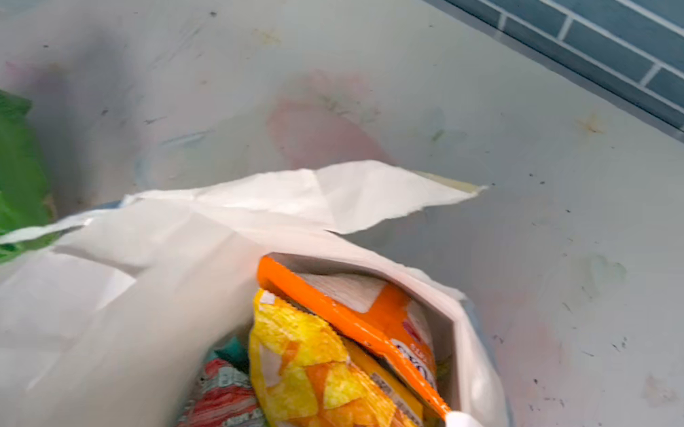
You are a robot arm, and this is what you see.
the surface at (408, 377) z-depth (centimeters) ... 21.8
lens-to-surface at (133, 68) distance (centimeters) ... 49.3
camera depth of the surface at (316, 266) (centimeters) ... 24.1
camera range to the surface at (212, 235) (centimeters) ... 20.3
the surface at (532, 121) depth estimate (centimeters) ... 42.5
the surface at (509, 218) z-depth (centimeters) ... 40.5
